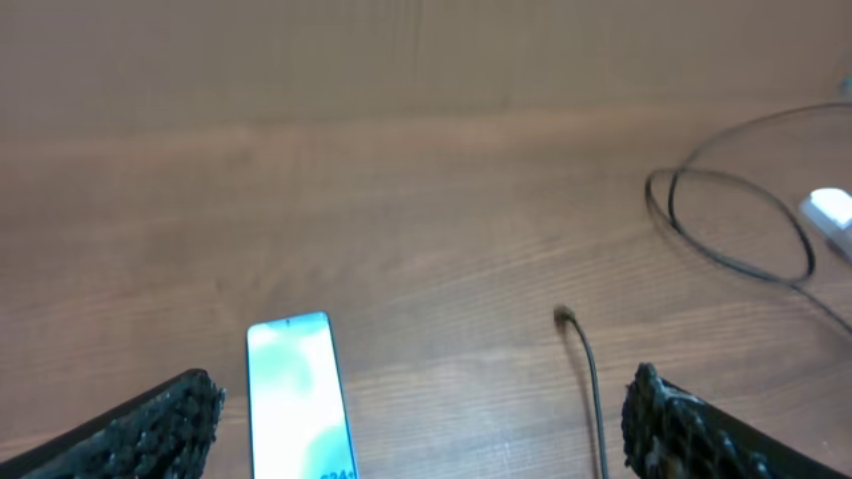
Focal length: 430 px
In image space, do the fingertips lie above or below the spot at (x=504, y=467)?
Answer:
Above.
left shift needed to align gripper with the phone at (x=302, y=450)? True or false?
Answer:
true
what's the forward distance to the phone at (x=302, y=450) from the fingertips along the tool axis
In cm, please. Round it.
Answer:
16 cm forward.
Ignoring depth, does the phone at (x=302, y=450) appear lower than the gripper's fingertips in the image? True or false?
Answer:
True.
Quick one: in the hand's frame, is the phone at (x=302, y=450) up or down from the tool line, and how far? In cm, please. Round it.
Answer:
22 cm down.
